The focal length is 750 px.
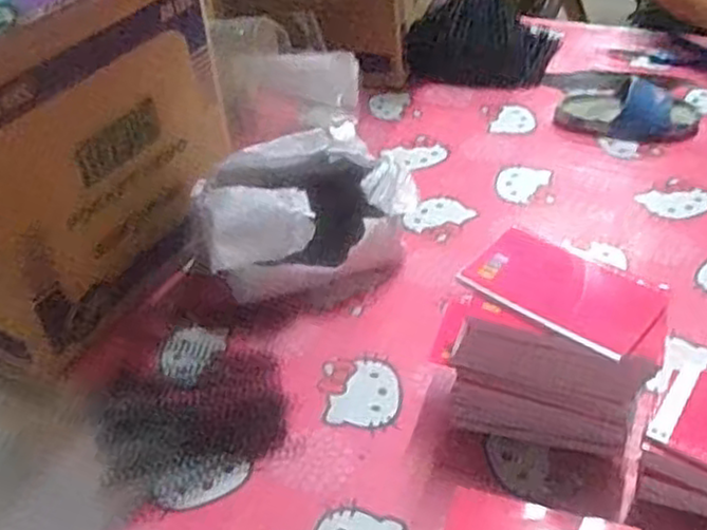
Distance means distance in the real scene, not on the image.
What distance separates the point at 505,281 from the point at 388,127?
1.754 feet

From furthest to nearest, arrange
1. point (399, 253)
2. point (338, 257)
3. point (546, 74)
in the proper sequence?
point (546, 74) > point (399, 253) > point (338, 257)

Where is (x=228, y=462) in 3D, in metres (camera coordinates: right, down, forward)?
(-0.103, 0.164, 0.622)

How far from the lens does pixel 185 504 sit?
598 millimetres

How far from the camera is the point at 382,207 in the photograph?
747mm

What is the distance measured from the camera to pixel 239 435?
0.641m

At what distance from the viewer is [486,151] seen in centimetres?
98.2

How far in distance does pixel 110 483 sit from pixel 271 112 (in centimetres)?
52.5

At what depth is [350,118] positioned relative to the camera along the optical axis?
31.91 inches

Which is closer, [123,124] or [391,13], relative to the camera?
[123,124]

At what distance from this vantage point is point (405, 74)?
111.2 cm

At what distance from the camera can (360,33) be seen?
3.527 ft

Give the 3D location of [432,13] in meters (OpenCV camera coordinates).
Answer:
(0.122, -0.388, 1.158)

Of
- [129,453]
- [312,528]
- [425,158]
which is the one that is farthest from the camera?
[425,158]

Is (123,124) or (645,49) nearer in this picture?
(123,124)

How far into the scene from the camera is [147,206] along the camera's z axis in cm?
74.4

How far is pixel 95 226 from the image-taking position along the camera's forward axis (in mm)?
689

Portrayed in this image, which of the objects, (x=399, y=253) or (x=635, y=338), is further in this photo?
(x=399, y=253)

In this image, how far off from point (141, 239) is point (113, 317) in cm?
8.4

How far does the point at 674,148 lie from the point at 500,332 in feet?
1.792

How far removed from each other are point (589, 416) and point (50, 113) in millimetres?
491

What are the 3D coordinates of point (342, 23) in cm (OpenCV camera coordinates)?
(-1.5, -34.7, 108.0)

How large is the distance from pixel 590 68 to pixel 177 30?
2.277ft
